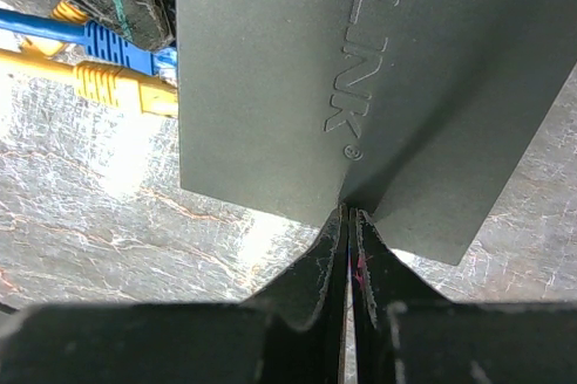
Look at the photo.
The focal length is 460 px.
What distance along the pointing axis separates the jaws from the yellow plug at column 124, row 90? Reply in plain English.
Roughly 0.028 metres ahead of the tips.
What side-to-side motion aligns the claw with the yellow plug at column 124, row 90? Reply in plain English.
0.070 metres to the left to line up with the yellow plug at column 124, row 90.
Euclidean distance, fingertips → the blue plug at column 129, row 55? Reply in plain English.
roughly 0.084 metres
